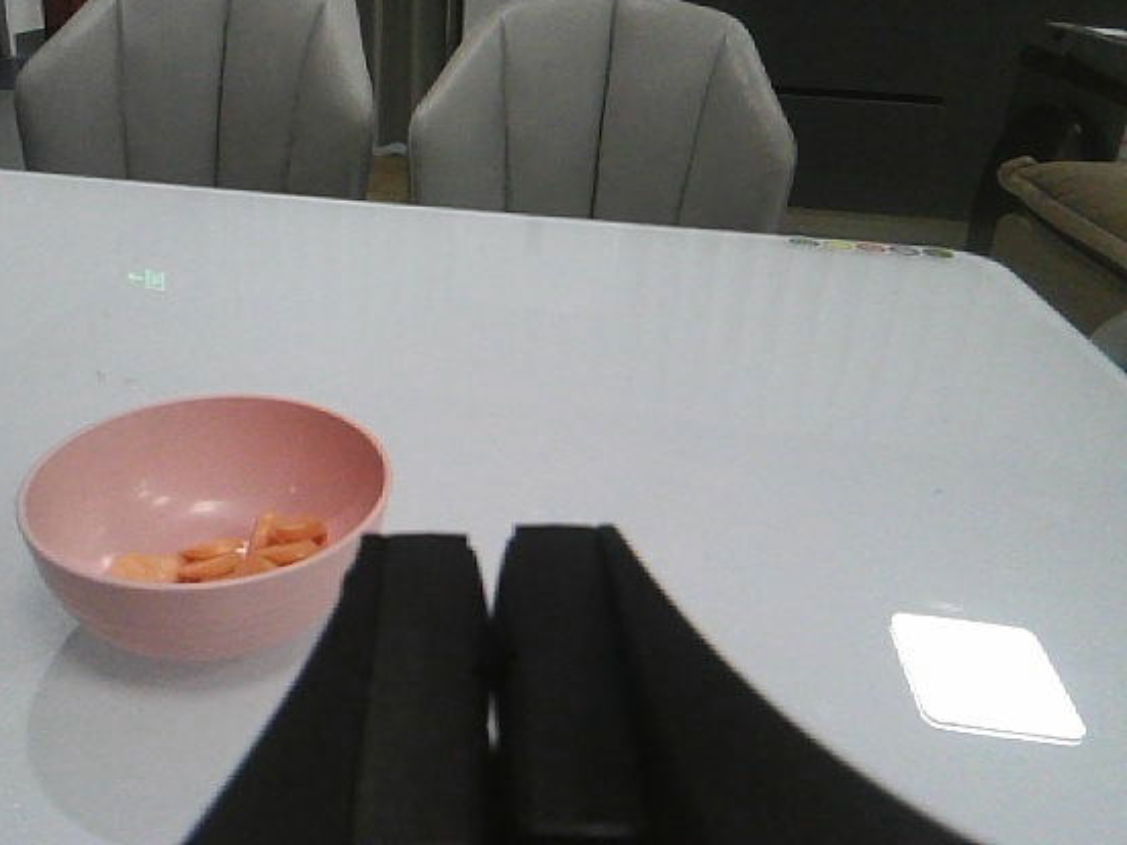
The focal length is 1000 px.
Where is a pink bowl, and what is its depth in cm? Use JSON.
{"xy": [174, 475], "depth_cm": 42.7}
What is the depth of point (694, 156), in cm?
127.9
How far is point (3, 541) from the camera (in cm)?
43.7
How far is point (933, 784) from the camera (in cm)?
34.1
